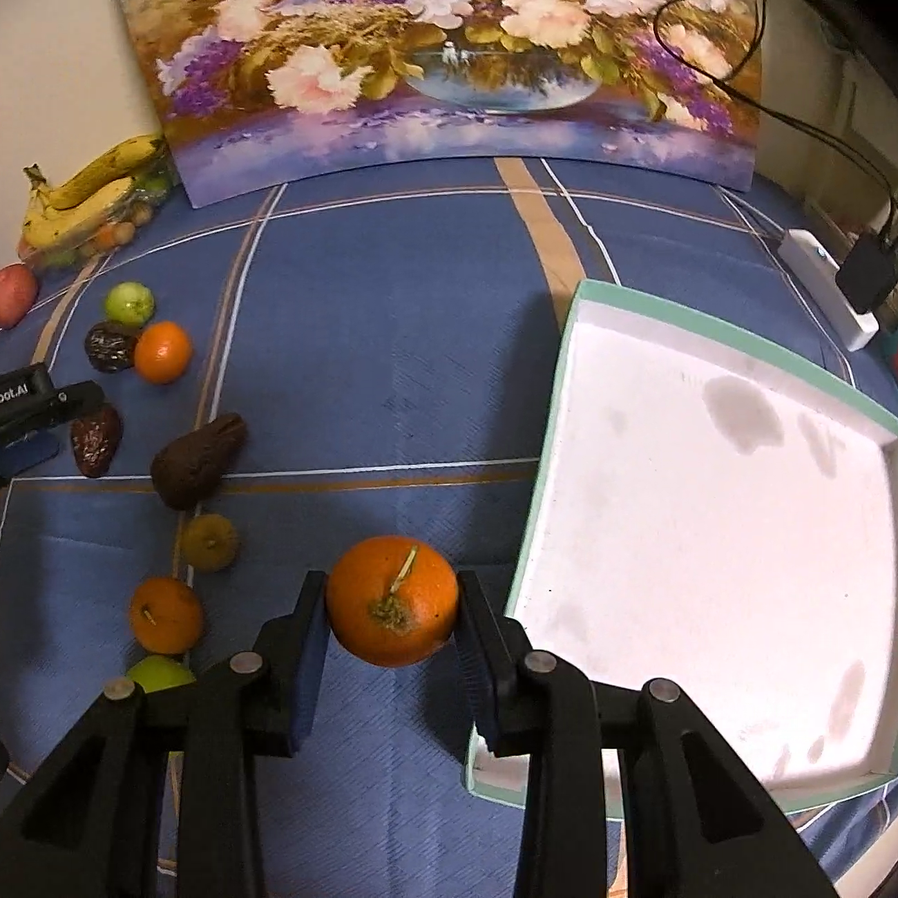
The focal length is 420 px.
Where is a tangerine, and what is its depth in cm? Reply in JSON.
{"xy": [390, 590], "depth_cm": 9.6}
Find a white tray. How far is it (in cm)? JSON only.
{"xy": [728, 528], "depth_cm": 14.8}
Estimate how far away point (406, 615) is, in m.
0.10
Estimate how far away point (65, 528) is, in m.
0.21
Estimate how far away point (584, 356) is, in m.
0.19
